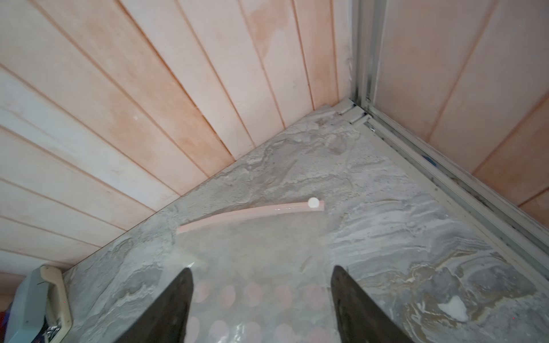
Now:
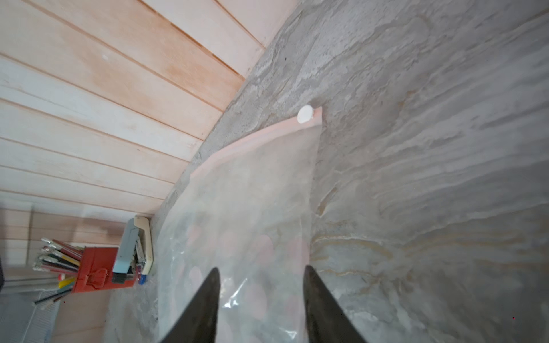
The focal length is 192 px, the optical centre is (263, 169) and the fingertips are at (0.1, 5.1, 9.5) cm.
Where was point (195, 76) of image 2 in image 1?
[200, 149]
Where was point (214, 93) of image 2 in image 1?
[208, 163]
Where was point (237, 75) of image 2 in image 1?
[230, 156]
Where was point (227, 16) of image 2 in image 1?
[239, 122]
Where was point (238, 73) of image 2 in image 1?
[231, 155]
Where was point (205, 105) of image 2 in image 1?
[196, 169]
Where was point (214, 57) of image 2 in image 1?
[220, 141]
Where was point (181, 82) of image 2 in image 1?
[187, 150]
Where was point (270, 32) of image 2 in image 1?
[262, 139]
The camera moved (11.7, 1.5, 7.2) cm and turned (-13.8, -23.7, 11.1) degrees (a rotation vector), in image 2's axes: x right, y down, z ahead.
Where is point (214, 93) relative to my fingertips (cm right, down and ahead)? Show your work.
Match in image 1: (208, 163)
Lens distortion: small
Corrected for the turn = (208, 163) rotated by (13.8, 23.7, -11.1) degrees = (284, 119)
Shift in x = 284 - 214 = 70 px
Pixels from centre = 284 - 263 = 21 px
Depth = (focal length · move right - pixels from centre · move ahead) / shift = (192 · 11.7 - 21 · 7.2) / 70 = (2246.4 - 151.2) / 70 = 2095.2 / 70 = 29.9 cm
Right of the camera ≈ -7.7 cm
Down from the camera ≈ -11.0 cm
From the fingertips = (right, down, depth) - fingertips = (-7.7, -11.0, 29.9) - (0.1, 5.1, 9.5) = (-7.8, -16.1, 20.4) cm
Would the fingertips close on that exact spot? no
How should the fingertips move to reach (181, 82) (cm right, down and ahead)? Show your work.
Match in image 1: (187, 150)
Lens distortion: small
Corrected for the turn = (187, 150) rotated by (13.8, 23.7, -11.1) degrees = (262, 112)
Shift in x = 262 - 181 = 81 px
Pixels from centre = 262 - 263 = -1 px
Depth = (focal length · move right - pixels from centre · move ahead) / shift = (192 · 11.7 - (-1) · 7.2) / 81 = (2246.4 - (-7.2)) / 81 = 2253.6 / 81 = 27.8 cm
Right of the camera ≈ -11.9 cm
Down from the camera ≈ -11.8 cm
From the fingertips = (right, down, depth) - fingertips = (-11.9, -11.8, 27.8) - (0.1, 5.1, 9.5) = (-12.0, -16.9, 18.3) cm
Would the fingertips close on that exact spot? no
